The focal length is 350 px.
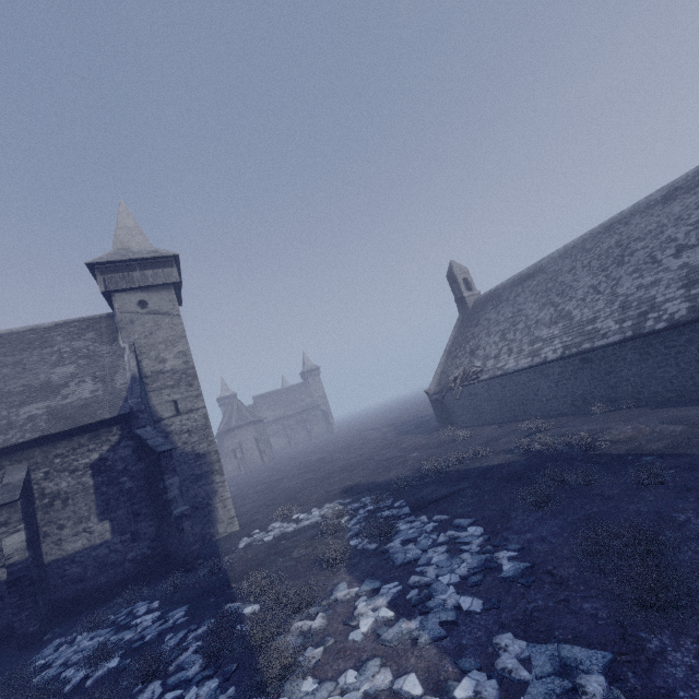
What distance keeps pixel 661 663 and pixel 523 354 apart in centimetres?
1754

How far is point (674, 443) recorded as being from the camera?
32.2ft

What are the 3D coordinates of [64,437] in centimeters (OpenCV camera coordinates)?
(-1176, 363, 1445)

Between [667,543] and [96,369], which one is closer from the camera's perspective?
[667,543]

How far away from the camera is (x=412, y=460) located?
19.9 metres

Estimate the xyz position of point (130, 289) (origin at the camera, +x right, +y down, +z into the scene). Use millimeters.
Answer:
(-11895, -3233, 18984)

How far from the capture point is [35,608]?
11.9m

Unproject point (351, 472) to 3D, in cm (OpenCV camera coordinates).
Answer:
(11, 800, 2277)

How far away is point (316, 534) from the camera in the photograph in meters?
12.8

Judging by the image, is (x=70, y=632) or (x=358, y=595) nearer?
(x=358, y=595)

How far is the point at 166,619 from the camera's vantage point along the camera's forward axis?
32.2 ft

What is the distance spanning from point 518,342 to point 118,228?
80.8ft

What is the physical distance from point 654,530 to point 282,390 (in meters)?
76.2

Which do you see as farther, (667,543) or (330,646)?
(330,646)

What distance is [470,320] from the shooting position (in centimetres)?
2841

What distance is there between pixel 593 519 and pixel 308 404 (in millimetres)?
71608

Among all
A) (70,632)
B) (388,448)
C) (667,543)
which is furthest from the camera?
(388,448)

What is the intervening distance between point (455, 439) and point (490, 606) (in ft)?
53.0

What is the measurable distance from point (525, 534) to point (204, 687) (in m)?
6.99

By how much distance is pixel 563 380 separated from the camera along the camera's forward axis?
697 inches

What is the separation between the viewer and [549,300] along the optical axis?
2052cm

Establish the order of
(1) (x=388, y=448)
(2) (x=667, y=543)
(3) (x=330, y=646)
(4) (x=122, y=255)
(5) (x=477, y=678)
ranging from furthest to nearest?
(1) (x=388, y=448) → (4) (x=122, y=255) → (3) (x=330, y=646) → (2) (x=667, y=543) → (5) (x=477, y=678)

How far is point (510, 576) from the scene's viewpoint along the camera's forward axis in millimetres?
6398
